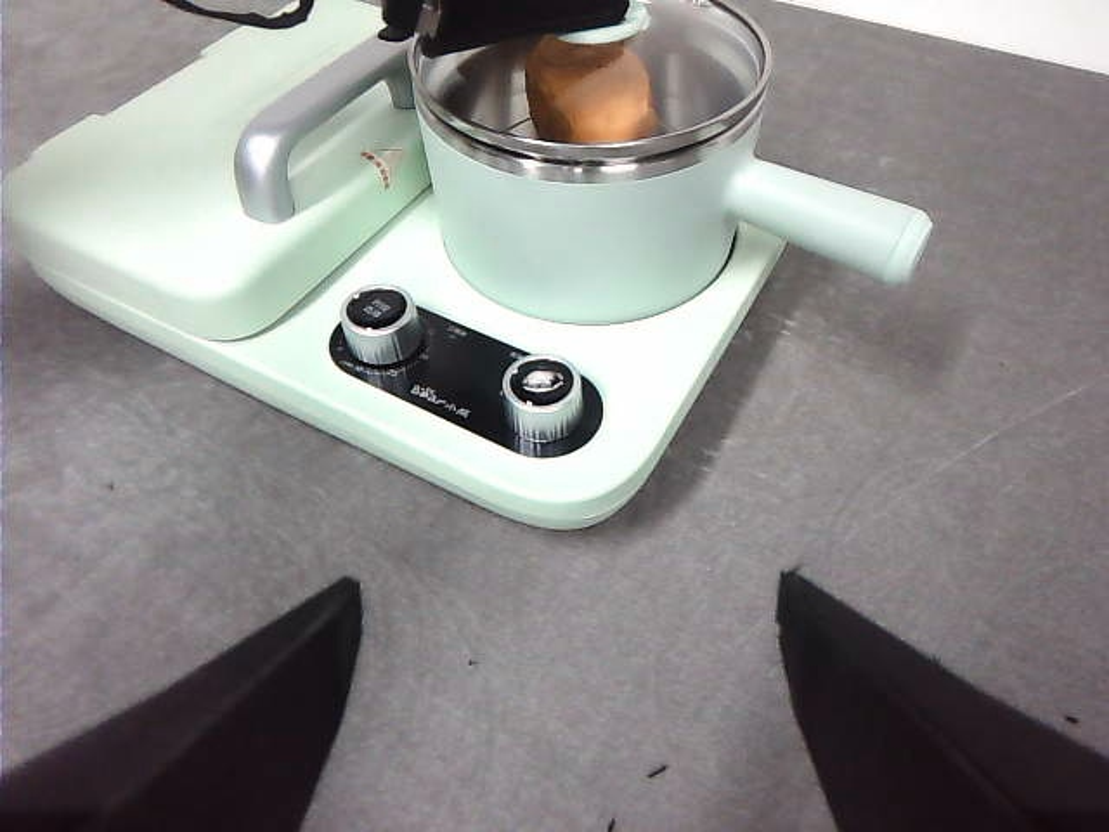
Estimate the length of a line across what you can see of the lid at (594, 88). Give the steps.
True size ≈ 14.9 cm
Opposite edges: (443, 122), (768, 51)
Size in the image = √((768 - 443)² + (122 - 51)²) = 333 px
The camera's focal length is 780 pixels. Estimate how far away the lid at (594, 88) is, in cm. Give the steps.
Depth = focal length · true size / size in the image = 780 · 14.9 / 333 = 34.9 cm
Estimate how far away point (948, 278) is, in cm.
46.8
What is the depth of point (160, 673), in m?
0.32
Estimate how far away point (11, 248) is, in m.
0.49
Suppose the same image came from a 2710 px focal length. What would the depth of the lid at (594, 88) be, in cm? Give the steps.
Depth = focal length · true size / size in the image = 2710 · 14.9 / 333 = 121.3 cm
